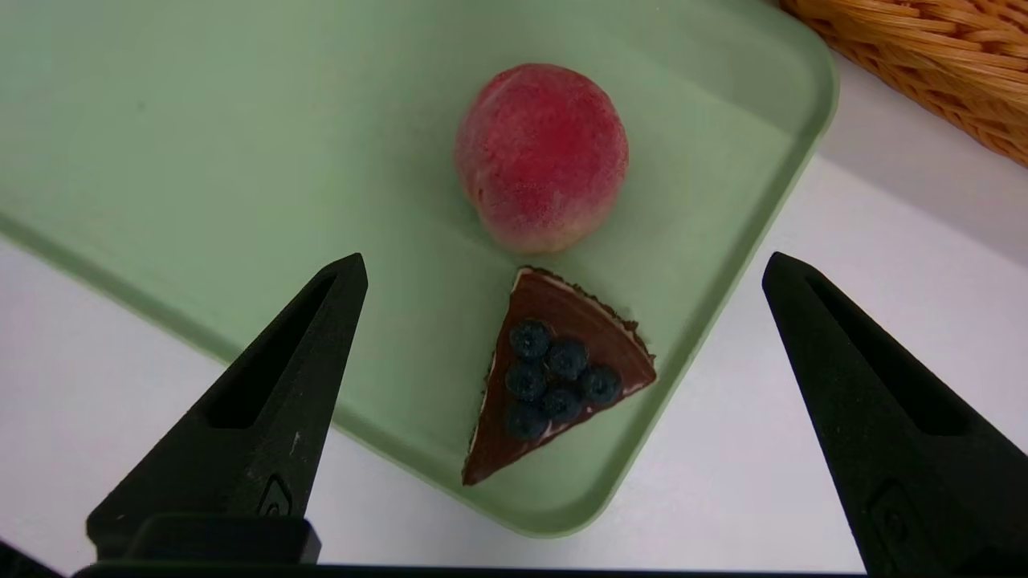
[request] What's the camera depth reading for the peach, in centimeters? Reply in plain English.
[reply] From the look of it, the peach is 17.7 centimeters from the camera.
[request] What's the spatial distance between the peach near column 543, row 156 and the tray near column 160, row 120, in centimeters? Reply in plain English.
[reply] The peach and the tray are 20.2 centimeters apart.
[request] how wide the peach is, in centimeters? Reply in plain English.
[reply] The width of the peach is 6.4 centimeters.
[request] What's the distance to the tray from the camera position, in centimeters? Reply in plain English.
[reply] From where the picture was taken, the tray is about 25.2 centimeters away.
